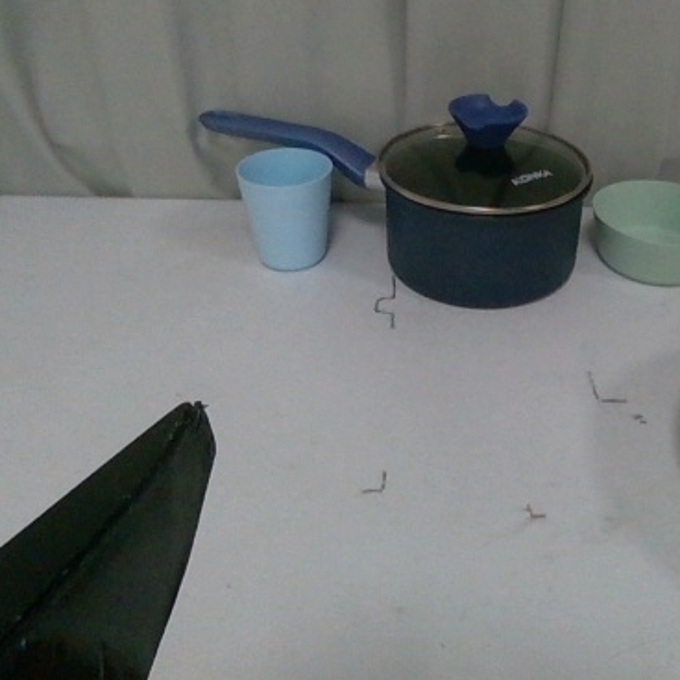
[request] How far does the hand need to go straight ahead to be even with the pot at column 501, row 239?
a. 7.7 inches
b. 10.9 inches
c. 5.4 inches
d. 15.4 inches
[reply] d
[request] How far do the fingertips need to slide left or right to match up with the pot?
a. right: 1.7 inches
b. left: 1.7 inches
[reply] a
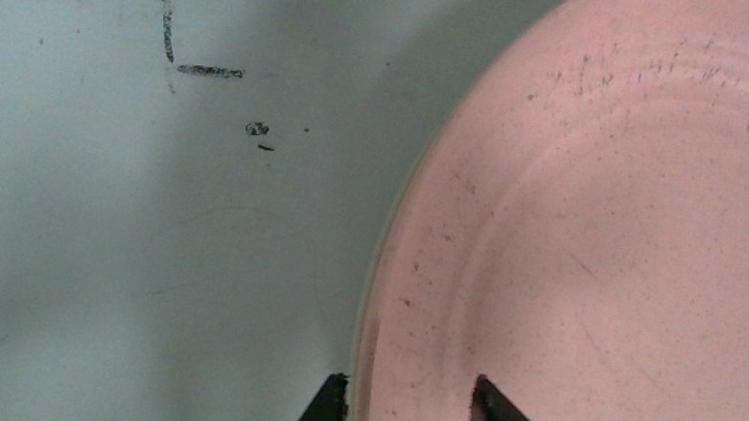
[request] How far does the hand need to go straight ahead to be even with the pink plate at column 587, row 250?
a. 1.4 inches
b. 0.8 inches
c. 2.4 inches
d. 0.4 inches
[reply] c
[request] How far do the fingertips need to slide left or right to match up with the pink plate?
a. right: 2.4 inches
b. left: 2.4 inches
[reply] a
